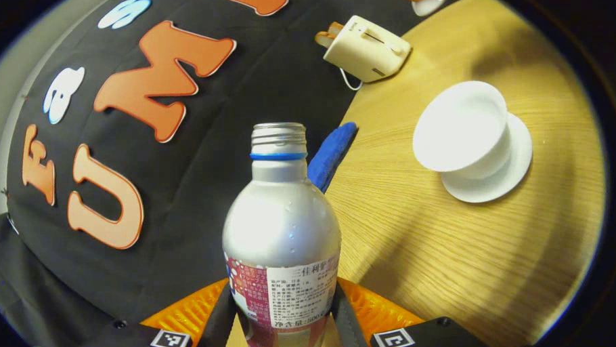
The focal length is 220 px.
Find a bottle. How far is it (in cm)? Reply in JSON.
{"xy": [282, 234], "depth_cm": 8.7}
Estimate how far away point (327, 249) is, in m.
0.092
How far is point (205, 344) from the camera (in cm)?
6.7
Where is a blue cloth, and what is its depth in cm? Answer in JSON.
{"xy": [327, 158], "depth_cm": 44.1}
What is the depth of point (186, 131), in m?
0.477
